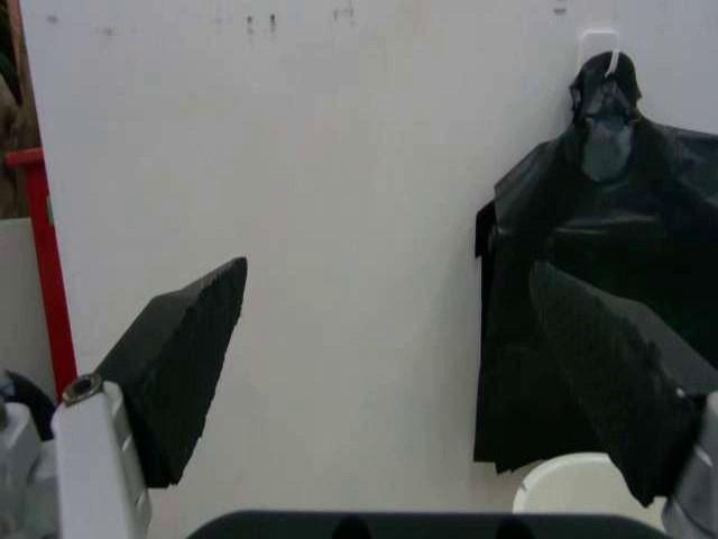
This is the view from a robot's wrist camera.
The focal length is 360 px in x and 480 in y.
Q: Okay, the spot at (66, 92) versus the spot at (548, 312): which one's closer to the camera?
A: spot at (548, 312)
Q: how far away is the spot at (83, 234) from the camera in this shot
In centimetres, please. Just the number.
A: 52.1
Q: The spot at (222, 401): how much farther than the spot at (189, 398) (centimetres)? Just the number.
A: 46.7
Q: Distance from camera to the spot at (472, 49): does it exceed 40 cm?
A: yep
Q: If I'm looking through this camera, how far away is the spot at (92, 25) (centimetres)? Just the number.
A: 48.0
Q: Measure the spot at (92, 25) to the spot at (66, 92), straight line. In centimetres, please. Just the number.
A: 7.8
